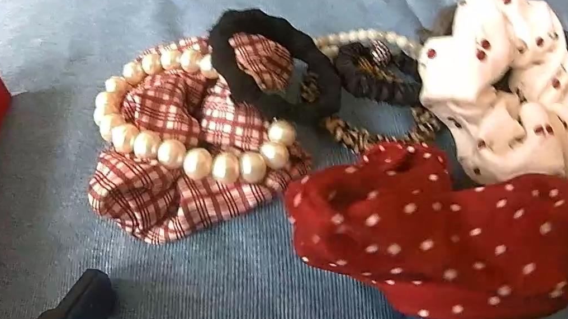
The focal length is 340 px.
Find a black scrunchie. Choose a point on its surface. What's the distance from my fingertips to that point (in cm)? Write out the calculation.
Where the fingertips would meet: at (259, 262), depth: about 13.1 cm
Black scrunchie: at (254, 22), depth: about 12.8 cm
Ahead = object depth - fingertip depth = 12.8 - 13.1 = -0.3 cm
Right of the fingertips: about -0.2 cm
Down from the fingertips: about -9.5 cm
Distance = sqrt(ahead^2 + right^2 + down^2) = sqrt((-0.3)^2 + (-0.2)^2 + (-9.5)^2) = 9.5 cm
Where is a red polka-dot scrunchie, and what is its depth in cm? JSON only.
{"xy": [506, 251], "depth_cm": 5.6}
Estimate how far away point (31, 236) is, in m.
0.114
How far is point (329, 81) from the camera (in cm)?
12.9
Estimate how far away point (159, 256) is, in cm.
11.1
